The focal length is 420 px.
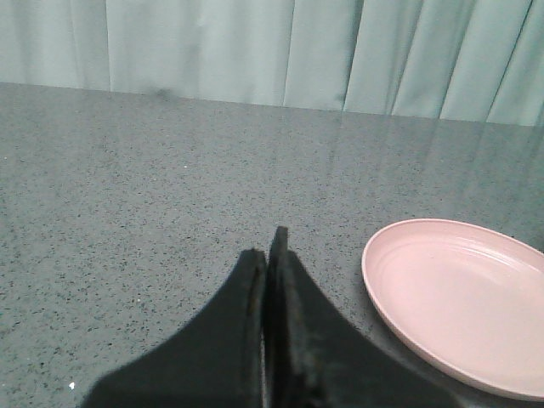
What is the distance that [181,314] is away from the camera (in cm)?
32.8

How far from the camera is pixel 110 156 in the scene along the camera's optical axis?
1.810ft

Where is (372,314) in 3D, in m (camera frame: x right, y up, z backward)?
(0.083, -0.106, -0.346)

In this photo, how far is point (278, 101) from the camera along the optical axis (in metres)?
0.789

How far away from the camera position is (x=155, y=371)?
0.060 metres

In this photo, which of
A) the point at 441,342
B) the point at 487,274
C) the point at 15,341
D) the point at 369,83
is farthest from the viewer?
the point at 369,83

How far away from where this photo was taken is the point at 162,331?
0.313m

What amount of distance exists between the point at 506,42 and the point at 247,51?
18.07 inches

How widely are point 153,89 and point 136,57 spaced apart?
2.44 inches

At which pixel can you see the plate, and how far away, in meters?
(459, 302), 0.365 meters

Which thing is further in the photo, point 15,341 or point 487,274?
point 487,274

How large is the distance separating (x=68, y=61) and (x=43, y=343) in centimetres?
59.3

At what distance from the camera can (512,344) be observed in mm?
327

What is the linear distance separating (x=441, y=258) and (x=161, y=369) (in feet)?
1.307

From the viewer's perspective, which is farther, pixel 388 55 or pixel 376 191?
pixel 388 55

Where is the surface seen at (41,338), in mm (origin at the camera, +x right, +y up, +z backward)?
(-164, -109, -298)

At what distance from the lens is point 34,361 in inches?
11.12

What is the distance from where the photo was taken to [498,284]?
0.387m
